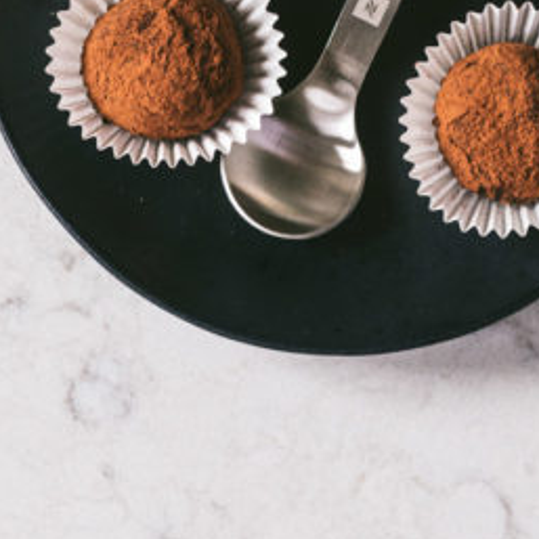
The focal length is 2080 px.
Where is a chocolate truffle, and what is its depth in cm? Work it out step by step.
Pixel: (162, 59)
Opposite edges: (89, 91), (235, 32)
Apparent span = sqrt((235 - 89)**2 + (91 - 32)**2) = 157 px
Physical span ~ 3.4 cm
Depth = focal length * physical span / apparent span = 2080 * 3.4 / 157 = 45.0 cm
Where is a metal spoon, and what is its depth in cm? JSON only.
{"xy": [324, 103], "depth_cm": 45.0}
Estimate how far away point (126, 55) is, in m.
0.44
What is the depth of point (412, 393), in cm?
46.0
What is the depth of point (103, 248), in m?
0.45
